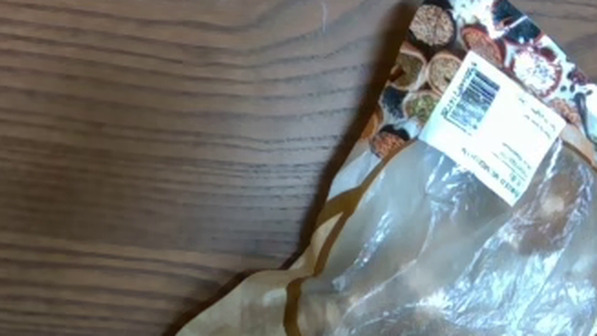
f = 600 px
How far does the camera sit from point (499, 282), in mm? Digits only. 221
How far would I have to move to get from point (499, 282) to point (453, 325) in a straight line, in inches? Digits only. 1.0
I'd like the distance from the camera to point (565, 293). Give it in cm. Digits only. 22.7
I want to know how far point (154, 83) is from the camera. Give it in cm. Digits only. 25.7
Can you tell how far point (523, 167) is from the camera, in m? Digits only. 0.225
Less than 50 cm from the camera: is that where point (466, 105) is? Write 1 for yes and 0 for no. 1
